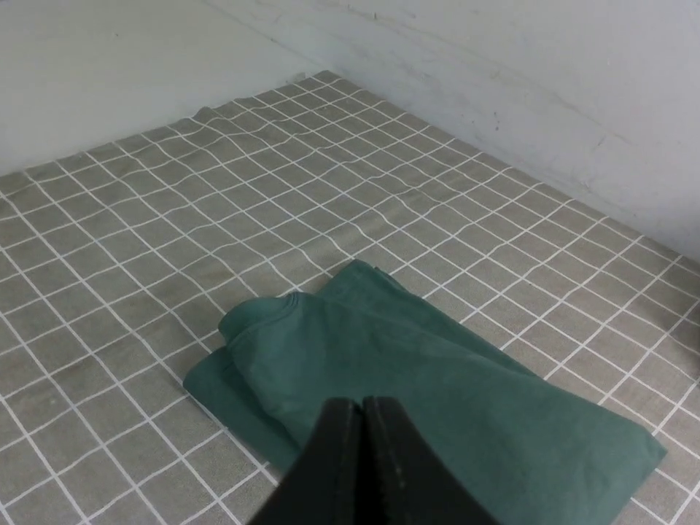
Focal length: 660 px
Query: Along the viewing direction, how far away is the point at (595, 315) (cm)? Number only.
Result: 67.4
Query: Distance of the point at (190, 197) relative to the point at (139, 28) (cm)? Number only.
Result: 54.8
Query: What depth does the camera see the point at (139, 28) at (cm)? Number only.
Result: 117.5
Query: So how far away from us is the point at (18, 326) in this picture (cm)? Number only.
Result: 60.3
